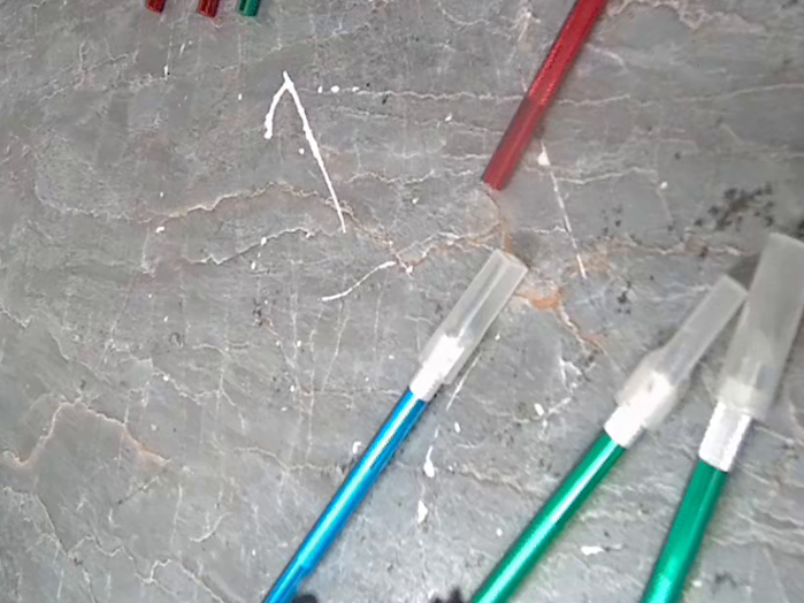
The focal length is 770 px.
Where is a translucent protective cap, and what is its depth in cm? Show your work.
Position in the image: (782, 284)
Opposite edges: (737, 412), (796, 241)
Size in pixels = √((796 - 737)² + (412 - 241)²) = 181 px
Actual size ≈ 4.0 cm
Depth = focal length · actual size / size in pixels = 770 · 4.0 / 181 = 17.0 cm
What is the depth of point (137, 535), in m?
0.303
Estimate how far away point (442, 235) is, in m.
0.247
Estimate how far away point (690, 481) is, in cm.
18.4
